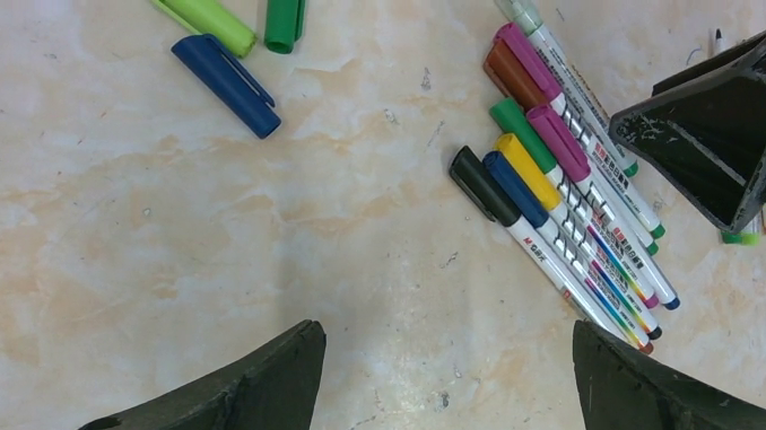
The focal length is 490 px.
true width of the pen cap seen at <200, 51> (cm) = 1.4
